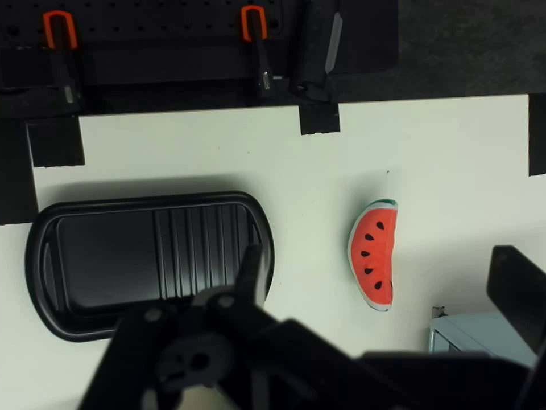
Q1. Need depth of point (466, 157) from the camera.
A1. That's 54 cm.

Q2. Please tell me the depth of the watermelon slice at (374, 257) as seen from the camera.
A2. About 49 cm.

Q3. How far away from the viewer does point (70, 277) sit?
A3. About 47 cm.

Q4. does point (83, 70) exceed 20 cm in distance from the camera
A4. Yes.

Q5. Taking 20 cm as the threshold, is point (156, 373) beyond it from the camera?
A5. No.

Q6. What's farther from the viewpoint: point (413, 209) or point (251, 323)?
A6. I'd go with point (413, 209).

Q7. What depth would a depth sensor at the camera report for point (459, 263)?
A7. Depth: 57 cm.

